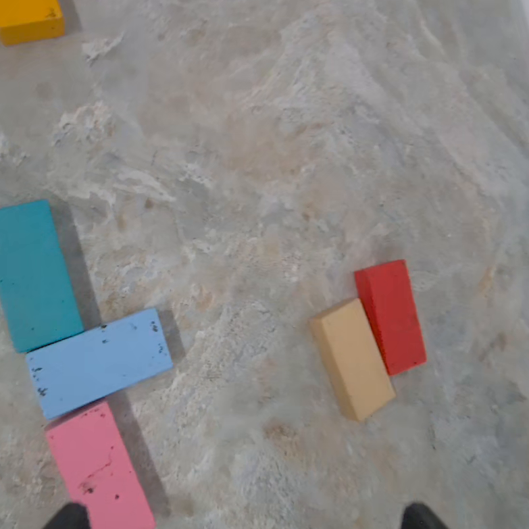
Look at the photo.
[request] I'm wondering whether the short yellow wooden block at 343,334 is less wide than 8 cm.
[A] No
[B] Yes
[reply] B
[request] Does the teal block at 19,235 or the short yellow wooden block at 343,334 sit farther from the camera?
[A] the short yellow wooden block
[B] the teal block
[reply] A
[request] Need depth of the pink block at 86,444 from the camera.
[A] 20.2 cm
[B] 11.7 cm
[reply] A
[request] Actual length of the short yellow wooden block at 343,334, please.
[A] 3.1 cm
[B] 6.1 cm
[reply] B
